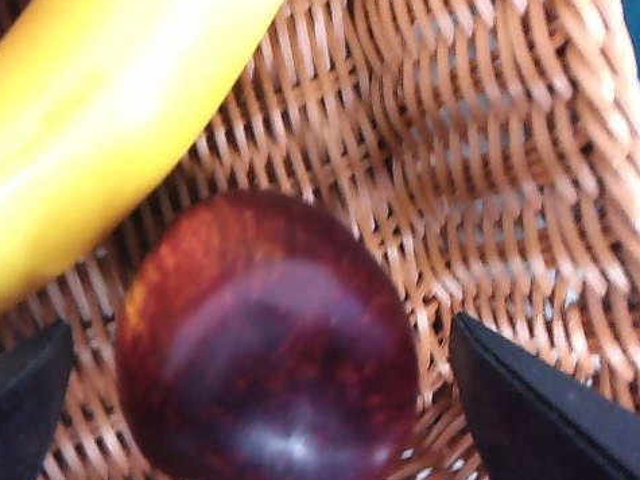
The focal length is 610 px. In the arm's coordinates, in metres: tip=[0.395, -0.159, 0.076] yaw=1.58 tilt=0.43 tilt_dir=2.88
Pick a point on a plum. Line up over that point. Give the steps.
Plum: at (270, 352)
Spot straight below the gripper: (268, 334)
Offset right in the picture ≈ -0.002 m
Offset up in the picture ≈ 0.001 m
Picture right, in the arm's axes = (cos(yaw), sin(yaw)) = (cos(1.58), sin(1.58)) = (-0.009, 1.000)
Picture up, in the arm's axes = (-sin(yaw), cos(yaw)) = (-1.000, -0.009)
Move = offset right × picture right + offset up × picture up = -0.002 × (-0.009, 1.000) + 0.001 × (-1.000, -0.009) = (-0.001, -0.002) m
Goal = tip + move = (0.395, -0.159) + (-0.001, -0.002) = (0.394, -0.161) m
Length of the move = √((-0.001)² + (-0.002)²) = 0.002 m
Lined up before moving (within 0.02 m)? 0.002 < 0.02, so yes
